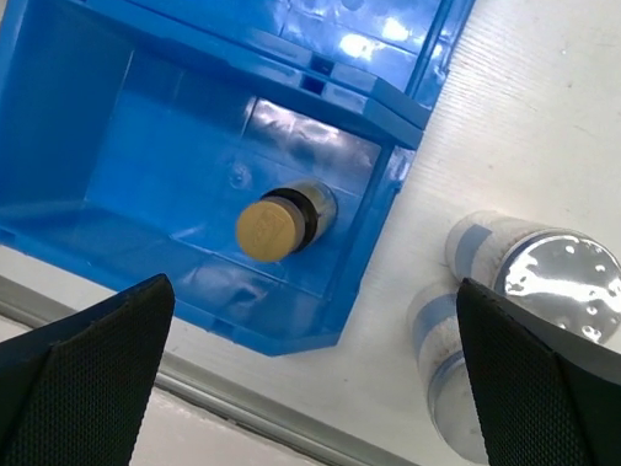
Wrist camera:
The picture puts the spot at (415, 84) at a depth of twelve inches.
The spot at (171, 175) appears at a camera distance of fifteen inches.
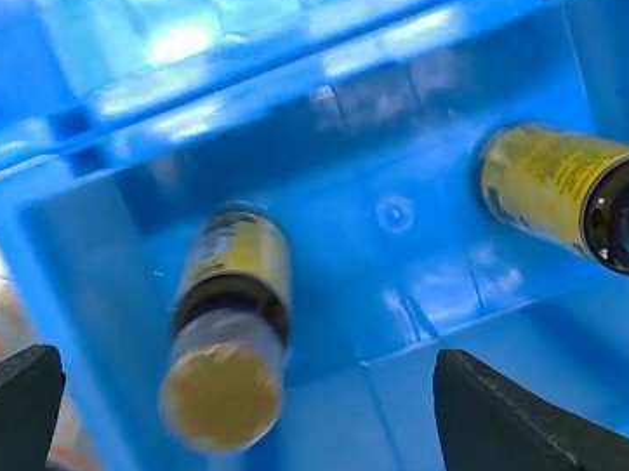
The picture puts the spot at (158, 444) at a depth of nine inches.
The spot at (574, 77) appears at a camera distance of twelve inches.
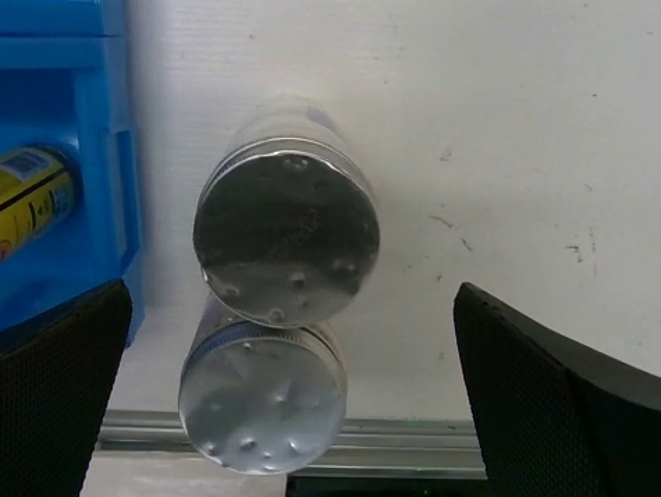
The picture puts the spot at (638, 343) at a depth of fourteen inches.
The spot at (381, 334) appears at a camera distance of fourteen inches.
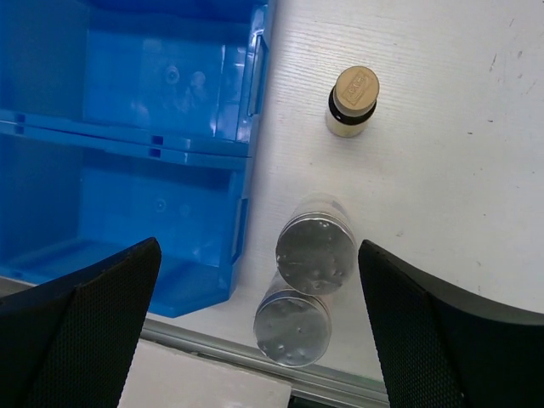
The picture puts the spot at (137, 69) at a depth of fifteen inches.
The spot at (393, 314) appears at a camera distance of four inches.
